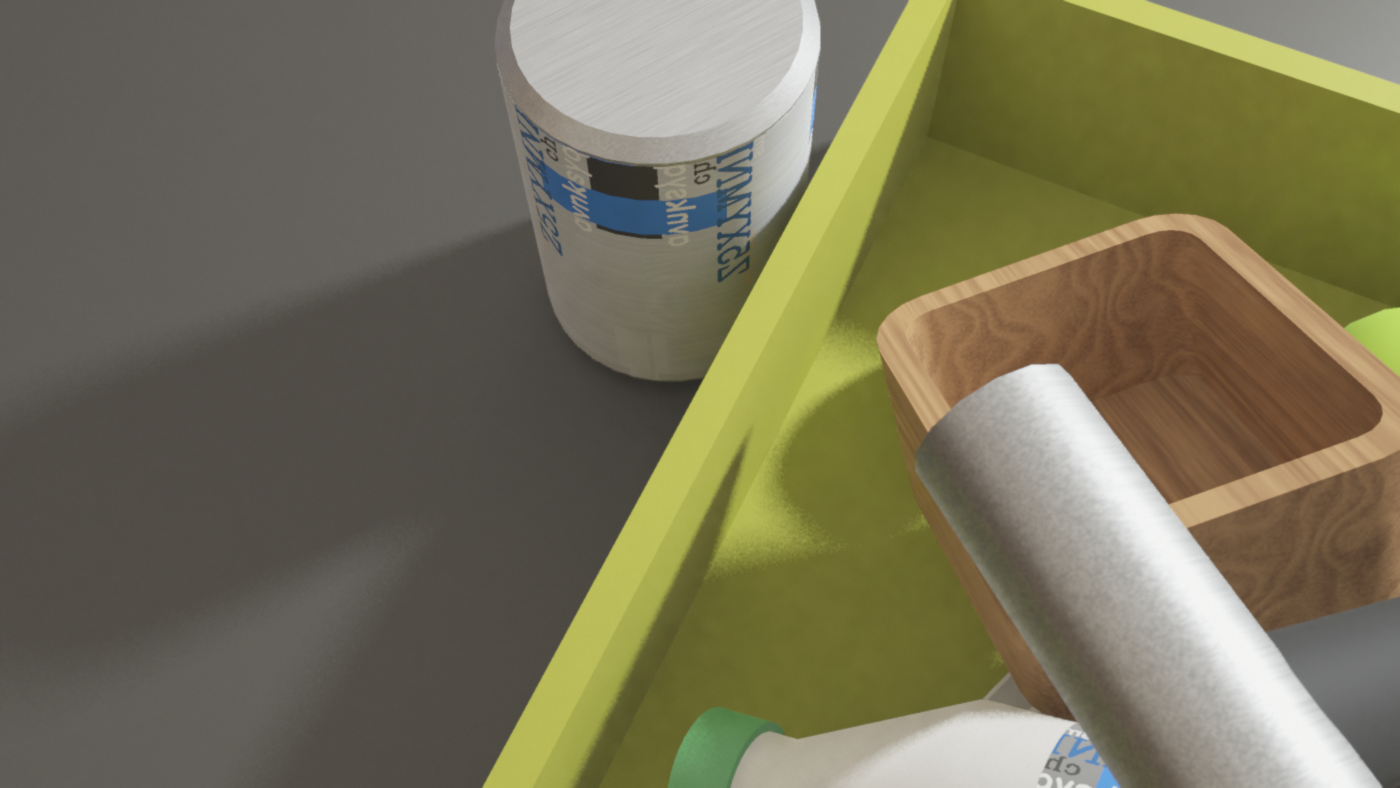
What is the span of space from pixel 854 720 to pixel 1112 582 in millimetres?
174

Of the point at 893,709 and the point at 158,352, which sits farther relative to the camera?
the point at 158,352

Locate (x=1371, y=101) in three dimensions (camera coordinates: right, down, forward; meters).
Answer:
(0.166, -0.072, 0.332)

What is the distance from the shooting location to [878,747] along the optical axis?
10.10 inches

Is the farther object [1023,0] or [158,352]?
[158,352]

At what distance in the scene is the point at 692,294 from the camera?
1.110 ft

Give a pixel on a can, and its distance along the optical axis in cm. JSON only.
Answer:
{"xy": [658, 162], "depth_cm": 28.9}

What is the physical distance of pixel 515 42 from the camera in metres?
0.300

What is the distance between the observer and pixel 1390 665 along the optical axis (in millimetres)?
182

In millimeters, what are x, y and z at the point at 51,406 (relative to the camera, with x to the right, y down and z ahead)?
(-185, 4, 384)

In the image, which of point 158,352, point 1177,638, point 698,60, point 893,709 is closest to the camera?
point 1177,638

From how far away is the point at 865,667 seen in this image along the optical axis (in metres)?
0.343

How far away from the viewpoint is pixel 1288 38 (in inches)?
17.24

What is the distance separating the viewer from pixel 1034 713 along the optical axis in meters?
0.258

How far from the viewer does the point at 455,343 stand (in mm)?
391

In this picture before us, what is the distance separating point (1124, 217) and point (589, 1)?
0.186 m

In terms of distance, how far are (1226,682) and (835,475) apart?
0.673ft

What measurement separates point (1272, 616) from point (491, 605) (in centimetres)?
19.2
